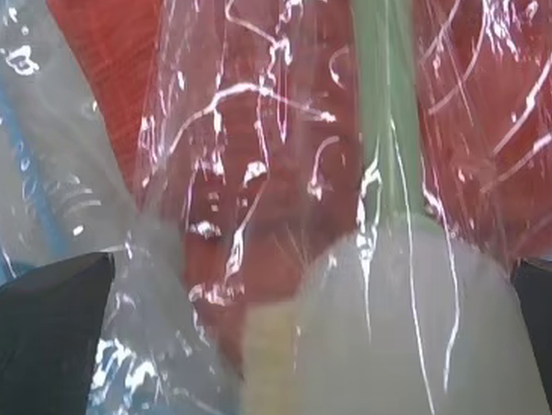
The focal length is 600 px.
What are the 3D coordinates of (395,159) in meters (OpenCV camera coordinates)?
(0.022, -0.009, 0.108)

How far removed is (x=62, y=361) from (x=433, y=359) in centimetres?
5.4

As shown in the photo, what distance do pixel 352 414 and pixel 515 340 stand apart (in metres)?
0.027

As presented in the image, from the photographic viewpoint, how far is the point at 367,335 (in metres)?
0.092

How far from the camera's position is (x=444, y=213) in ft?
0.365

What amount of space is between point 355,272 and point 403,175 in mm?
21

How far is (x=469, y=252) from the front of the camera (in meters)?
0.098

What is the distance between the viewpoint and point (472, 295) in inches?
3.66

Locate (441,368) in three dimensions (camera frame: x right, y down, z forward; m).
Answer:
(0.025, 0.025, 0.089)

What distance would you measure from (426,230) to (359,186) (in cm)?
1.7

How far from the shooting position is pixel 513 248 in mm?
113

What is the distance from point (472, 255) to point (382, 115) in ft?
0.101

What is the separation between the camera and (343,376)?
9.1 cm

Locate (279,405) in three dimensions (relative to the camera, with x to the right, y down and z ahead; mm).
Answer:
(1, 32, 96)

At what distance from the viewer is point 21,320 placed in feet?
0.226

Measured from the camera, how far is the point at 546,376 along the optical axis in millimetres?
83

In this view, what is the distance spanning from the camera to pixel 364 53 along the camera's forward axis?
11.7 centimetres
